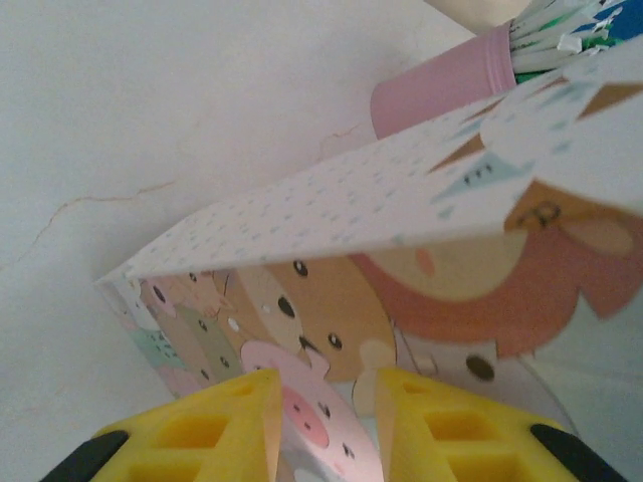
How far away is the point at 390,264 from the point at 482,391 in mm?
31

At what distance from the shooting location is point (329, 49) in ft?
1.36

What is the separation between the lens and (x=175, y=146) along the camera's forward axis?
280 millimetres

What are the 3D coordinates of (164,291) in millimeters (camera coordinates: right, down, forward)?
(-69, 22, 171)

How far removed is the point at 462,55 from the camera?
0.38m

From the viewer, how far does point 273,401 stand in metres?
0.08

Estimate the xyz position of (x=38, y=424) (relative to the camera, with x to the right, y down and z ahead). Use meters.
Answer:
(-0.150, 0.097, 0.207)

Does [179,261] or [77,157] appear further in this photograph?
[77,157]

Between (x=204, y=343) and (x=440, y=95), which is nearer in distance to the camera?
(x=204, y=343)

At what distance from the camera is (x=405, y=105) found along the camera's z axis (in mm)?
425

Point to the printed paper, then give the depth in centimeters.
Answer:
[402,261], 7.5 centimeters

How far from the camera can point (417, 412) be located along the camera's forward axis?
0.07 meters

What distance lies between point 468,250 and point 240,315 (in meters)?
0.09

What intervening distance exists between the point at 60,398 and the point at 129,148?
0.15 metres

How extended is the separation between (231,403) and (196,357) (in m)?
0.12

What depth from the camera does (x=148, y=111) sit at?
10.58 inches

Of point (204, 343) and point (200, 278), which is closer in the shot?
point (200, 278)

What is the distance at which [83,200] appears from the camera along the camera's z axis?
234mm
